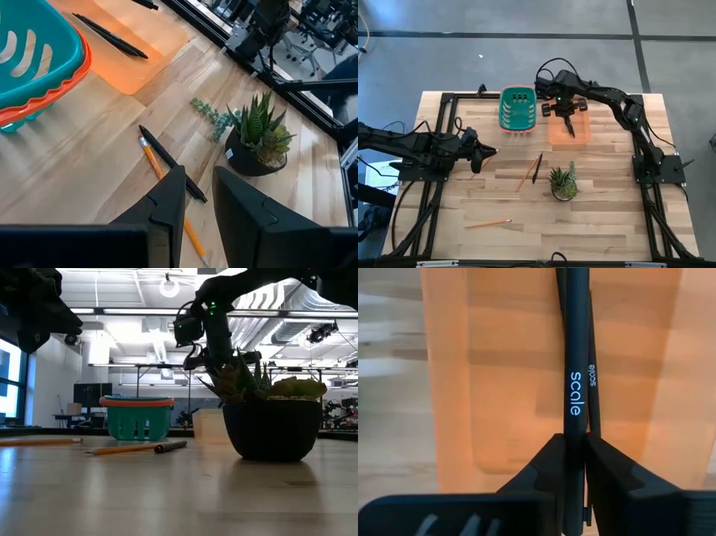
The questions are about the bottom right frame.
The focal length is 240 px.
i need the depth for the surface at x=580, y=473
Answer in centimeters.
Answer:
About 10.0 cm.
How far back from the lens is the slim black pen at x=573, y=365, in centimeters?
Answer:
9.2 cm from the camera.
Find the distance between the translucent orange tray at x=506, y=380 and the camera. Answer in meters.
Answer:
The depth is 0.202 m.
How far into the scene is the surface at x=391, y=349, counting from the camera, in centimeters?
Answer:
It's roughly 18.6 cm from the lens.
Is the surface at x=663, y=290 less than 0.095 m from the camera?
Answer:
No.
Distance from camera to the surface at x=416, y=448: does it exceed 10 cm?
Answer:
Yes.
